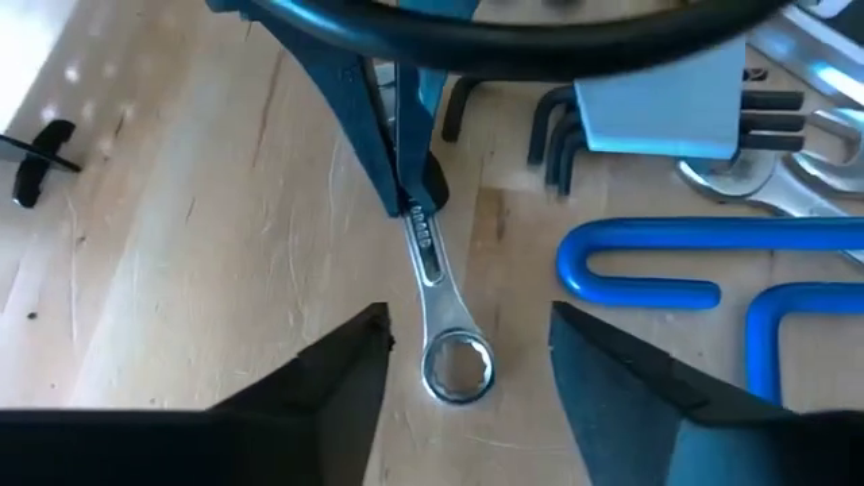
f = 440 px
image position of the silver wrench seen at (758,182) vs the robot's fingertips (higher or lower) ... Higher.
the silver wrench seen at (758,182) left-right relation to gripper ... Right.
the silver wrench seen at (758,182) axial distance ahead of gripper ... 4 cm.
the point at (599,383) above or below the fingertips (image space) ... Below.
